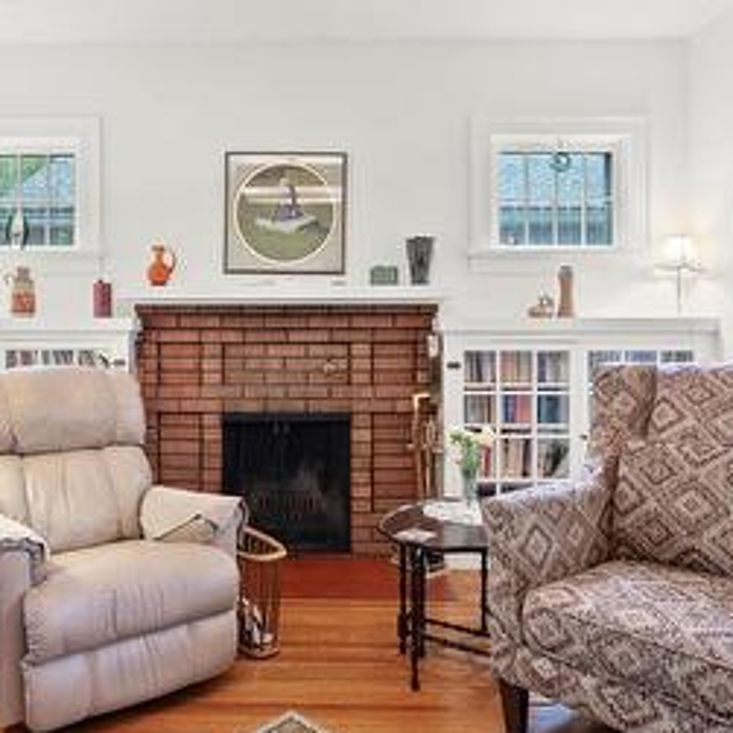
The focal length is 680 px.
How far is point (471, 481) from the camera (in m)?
2.48
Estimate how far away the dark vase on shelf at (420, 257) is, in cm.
351.5
